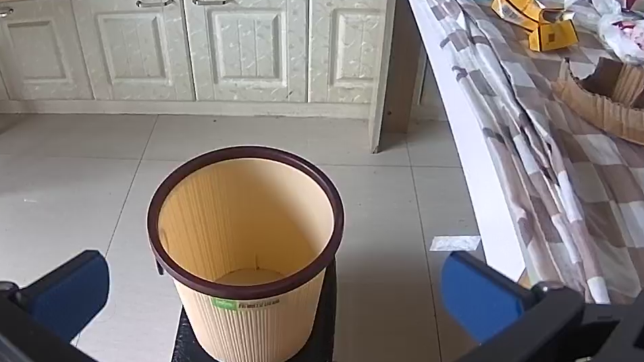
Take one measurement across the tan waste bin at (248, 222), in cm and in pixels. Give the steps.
Physical size ≈ 32.6 cm
Opposite edges: (210, 152), (305, 342)
Size in the image = √((305 - 210)² + (342 - 152)²) = 212 px
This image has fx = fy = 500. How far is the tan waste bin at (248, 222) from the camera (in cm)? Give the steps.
Depth = focal length · physical size / size in the image = 500 · 32.6 / 212 = 76.9 cm
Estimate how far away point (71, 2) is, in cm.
139.8
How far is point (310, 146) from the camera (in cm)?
152.6
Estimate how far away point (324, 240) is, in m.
0.705
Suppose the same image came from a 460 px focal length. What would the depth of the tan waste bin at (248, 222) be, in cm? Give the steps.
Depth = focal length · physical size / size in the image = 460 · 32.6 / 212 = 70.7 cm
